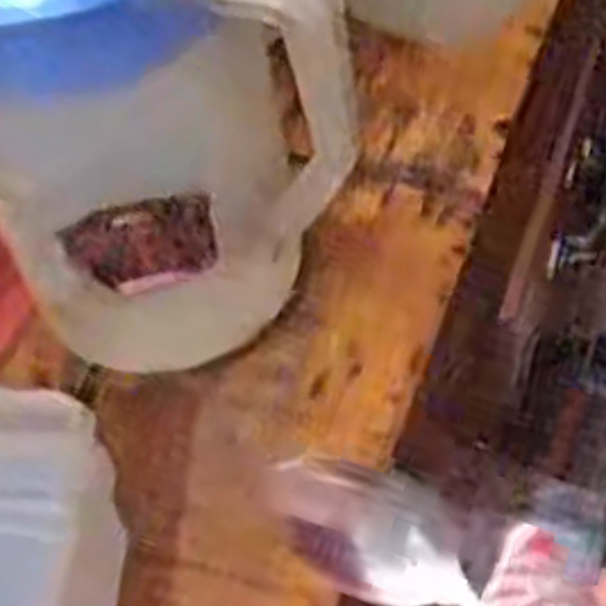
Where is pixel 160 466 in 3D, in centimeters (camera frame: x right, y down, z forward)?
(-5.9, 6.8, 57.2)

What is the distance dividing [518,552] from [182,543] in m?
0.222

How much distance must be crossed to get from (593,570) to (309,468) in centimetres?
67.1

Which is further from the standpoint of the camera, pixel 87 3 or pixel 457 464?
pixel 457 464

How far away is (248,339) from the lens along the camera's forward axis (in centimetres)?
58.9

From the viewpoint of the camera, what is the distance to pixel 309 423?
0.572 metres

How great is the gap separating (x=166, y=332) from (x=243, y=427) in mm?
52

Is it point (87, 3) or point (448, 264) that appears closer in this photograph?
point (87, 3)

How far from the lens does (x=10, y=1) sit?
1.387 feet

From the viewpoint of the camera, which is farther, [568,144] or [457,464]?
[568,144]

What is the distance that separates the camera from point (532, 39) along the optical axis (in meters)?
0.704

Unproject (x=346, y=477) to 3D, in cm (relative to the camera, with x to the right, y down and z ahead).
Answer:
(1.2, 4.8, 36.8)

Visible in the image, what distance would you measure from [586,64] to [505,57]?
2.567 ft

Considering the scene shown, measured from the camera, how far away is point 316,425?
572 millimetres

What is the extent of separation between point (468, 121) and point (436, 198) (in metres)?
0.052

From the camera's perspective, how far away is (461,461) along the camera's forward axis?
3.245ft

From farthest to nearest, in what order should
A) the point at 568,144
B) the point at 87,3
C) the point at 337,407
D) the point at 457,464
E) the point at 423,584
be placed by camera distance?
1. the point at 568,144
2. the point at 457,464
3. the point at 337,407
4. the point at 87,3
5. the point at 423,584

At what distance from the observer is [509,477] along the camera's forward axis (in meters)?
0.977

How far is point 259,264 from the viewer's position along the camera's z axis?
22.36 inches

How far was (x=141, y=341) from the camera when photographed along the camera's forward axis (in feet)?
1.871

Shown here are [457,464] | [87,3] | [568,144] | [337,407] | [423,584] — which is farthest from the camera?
[568,144]

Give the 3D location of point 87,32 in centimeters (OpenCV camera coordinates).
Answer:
(-7.0, -8.8, 43.5)

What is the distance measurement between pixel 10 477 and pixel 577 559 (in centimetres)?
54.6
